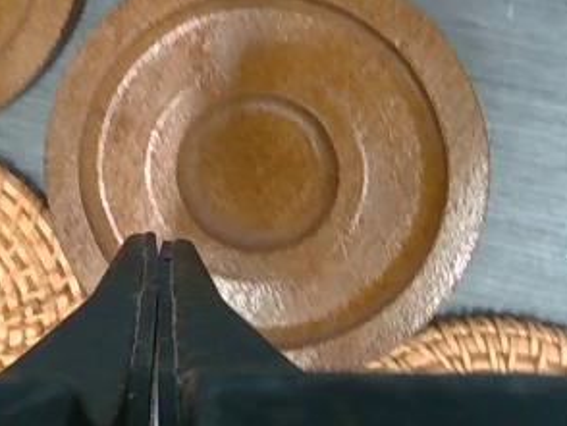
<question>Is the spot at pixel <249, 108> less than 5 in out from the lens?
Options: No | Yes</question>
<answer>No</answer>
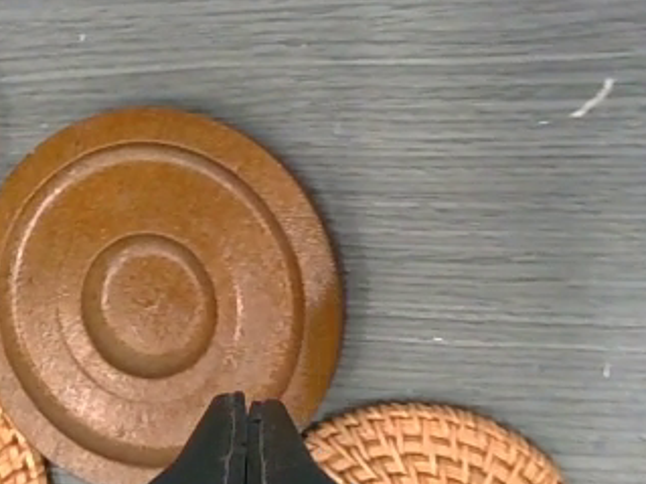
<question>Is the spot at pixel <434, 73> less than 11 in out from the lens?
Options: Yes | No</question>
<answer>Yes</answer>
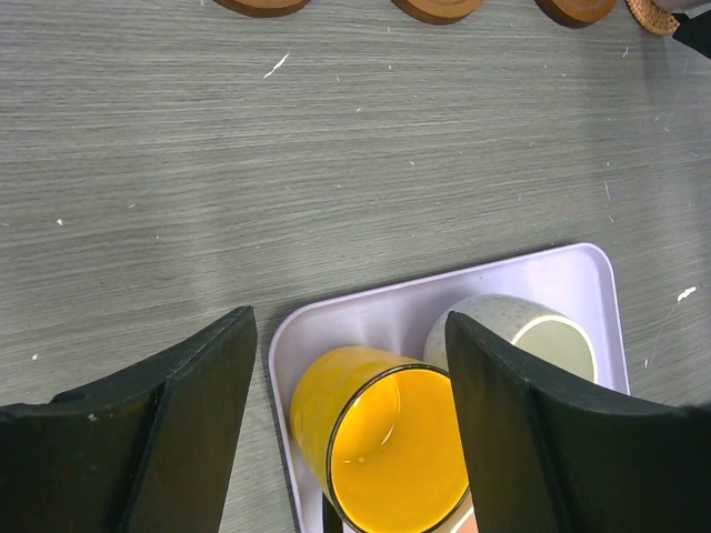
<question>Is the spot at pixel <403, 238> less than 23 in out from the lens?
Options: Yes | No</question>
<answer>Yes</answer>
